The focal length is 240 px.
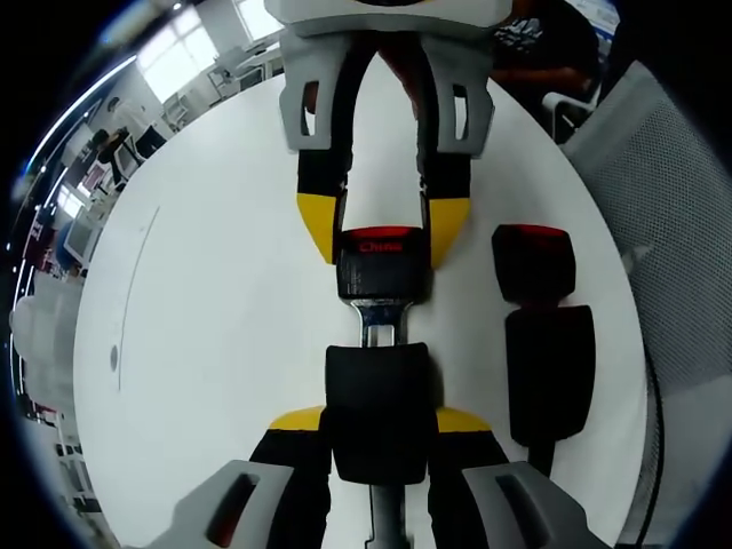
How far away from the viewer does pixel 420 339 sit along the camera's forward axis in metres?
0.139

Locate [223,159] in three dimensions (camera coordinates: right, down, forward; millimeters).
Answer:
(-216, -184, 257)

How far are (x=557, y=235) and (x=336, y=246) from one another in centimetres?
13.3

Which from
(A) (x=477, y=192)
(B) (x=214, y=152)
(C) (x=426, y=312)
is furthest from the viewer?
(B) (x=214, y=152)

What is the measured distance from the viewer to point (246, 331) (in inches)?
6.27

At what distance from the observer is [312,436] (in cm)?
7.5

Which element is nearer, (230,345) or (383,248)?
(383,248)

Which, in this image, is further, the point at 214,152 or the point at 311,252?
the point at 214,152

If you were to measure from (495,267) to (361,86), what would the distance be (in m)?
0.328

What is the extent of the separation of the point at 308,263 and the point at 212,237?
127 millimetres

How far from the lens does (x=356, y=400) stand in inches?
4.07

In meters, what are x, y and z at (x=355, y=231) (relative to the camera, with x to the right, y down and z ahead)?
(-0.012, -0.033, 0.136)

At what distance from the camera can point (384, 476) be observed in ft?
0.303

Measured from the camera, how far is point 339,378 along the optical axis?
11.0cm

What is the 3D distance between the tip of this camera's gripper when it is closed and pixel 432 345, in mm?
44

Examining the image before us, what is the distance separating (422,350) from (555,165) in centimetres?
22.4

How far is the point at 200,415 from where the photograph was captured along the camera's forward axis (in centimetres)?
14.2

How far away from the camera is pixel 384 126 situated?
0.213 meters

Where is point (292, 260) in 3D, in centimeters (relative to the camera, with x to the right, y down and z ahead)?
(-6.3, -2.2, 17.2)

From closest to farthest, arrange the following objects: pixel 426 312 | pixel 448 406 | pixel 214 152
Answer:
1. pixel 448 406
2. pixel 426 312
3. pixel 214 152

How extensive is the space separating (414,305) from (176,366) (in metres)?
0.218

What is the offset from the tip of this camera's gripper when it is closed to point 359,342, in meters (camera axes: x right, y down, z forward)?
(-0.014, -0.027, 0.029)

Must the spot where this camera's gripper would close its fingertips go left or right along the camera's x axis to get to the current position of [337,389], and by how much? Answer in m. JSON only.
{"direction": "left", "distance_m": 0.022}

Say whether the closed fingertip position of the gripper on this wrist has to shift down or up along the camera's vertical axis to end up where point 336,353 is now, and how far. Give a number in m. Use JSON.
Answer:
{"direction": "up", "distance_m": 0.027}

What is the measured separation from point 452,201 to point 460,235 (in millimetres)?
53

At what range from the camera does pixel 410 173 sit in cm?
18.3

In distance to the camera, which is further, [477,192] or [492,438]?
[477,192]
